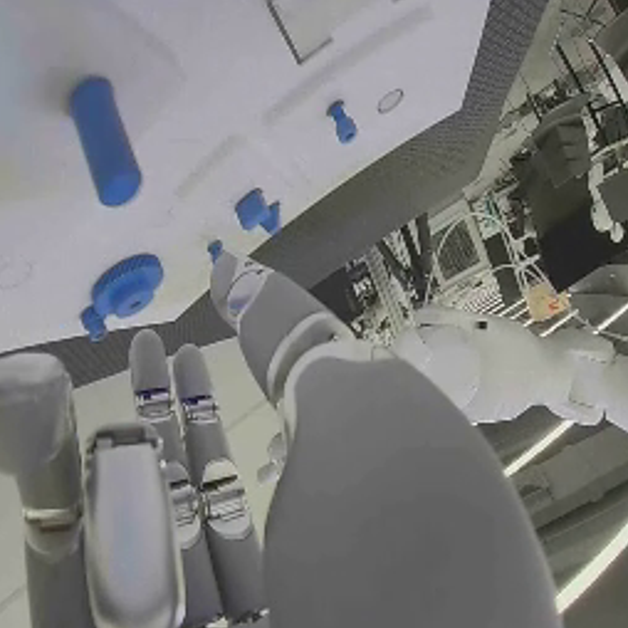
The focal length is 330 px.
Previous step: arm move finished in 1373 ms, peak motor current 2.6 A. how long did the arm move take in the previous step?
1373 ms
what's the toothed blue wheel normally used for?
It's a gear, normally used to pass rotation from one part to another.
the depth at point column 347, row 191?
15.1 inches
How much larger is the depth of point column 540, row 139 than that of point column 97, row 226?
57.0 inches
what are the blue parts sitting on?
They're on a flat, white surface with shallow outlines marked in it.
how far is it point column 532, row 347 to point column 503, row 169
107.6 inches
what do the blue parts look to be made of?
Plastic, by the look of it
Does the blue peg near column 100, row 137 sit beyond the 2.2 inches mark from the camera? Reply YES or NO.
YES
